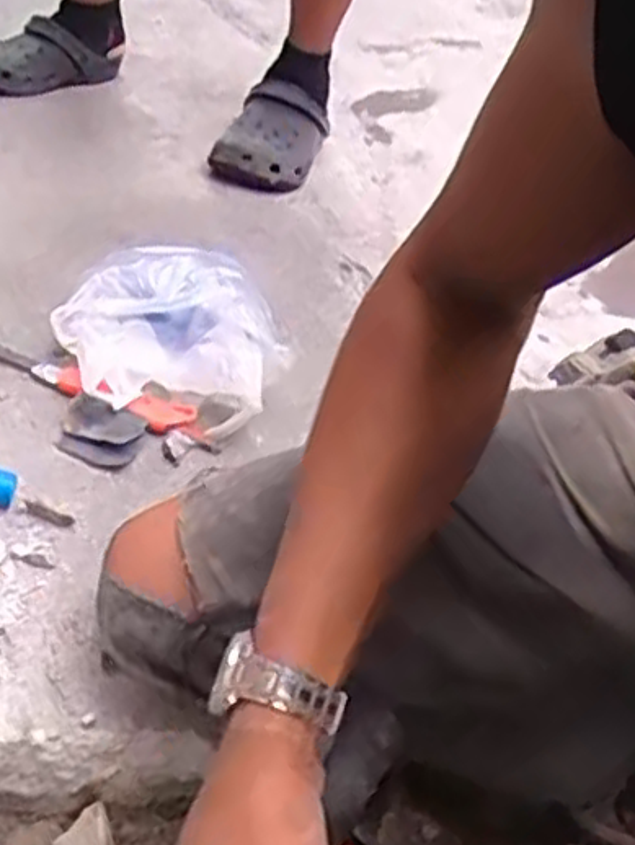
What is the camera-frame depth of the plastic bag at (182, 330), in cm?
87.2
